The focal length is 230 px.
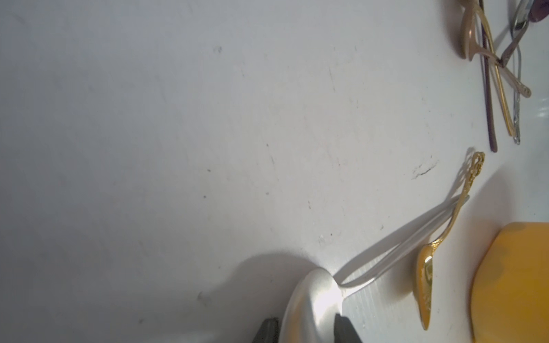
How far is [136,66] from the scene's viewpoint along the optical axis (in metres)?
0.077

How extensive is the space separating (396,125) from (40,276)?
0.172m

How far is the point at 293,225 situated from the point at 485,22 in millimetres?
258

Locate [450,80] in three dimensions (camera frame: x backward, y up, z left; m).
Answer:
(-0.186, 0.070, -0.145)

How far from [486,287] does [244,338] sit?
0.778ft

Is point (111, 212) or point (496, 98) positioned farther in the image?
point (496, 98)

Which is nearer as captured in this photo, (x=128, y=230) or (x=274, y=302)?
(x=128, y=230)

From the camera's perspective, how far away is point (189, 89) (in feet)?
0.277

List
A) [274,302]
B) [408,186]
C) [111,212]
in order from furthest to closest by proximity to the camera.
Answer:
[408,186]
[274,302]
[111,212]

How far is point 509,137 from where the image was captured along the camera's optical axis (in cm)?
26.8

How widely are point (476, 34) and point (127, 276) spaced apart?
28.6 cm

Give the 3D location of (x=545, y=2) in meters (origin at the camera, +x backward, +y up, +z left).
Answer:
(-0.283, 0.202, -0.342)

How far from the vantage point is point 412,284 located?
0.504 feet

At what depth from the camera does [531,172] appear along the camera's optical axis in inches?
12.92

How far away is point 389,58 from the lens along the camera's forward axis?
0.144 m

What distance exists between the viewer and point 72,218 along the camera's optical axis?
68mm

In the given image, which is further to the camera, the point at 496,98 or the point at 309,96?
the point at 496,98

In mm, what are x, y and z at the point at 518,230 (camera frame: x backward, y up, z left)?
(-228, -59, -265)

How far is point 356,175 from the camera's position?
126 mm

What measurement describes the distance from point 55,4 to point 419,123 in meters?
0.186

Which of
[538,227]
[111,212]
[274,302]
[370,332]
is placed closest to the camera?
[111,212]

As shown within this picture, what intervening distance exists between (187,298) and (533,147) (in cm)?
50.5

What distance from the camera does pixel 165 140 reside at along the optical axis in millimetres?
80
